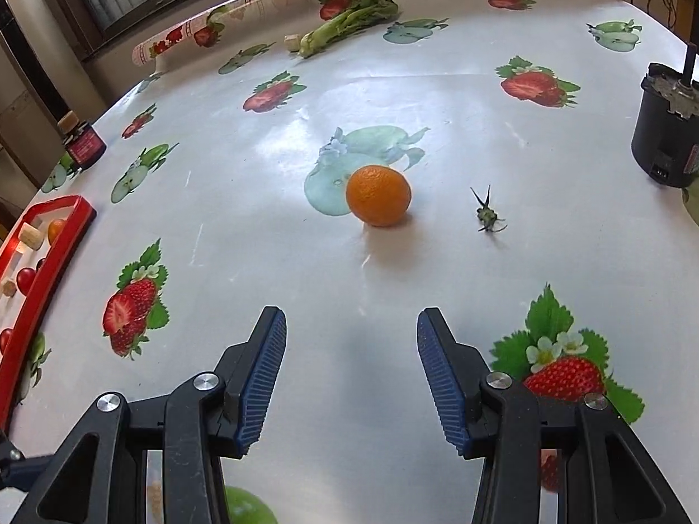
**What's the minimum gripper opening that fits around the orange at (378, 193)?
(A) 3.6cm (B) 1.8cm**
(A) 3.6cm

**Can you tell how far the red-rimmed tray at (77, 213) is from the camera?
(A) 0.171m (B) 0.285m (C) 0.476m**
(B) 0.285m

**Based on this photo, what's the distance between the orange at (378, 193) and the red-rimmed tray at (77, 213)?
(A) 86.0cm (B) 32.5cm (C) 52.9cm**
(B) 32.5cm

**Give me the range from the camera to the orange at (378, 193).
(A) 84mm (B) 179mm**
(B) 179mm

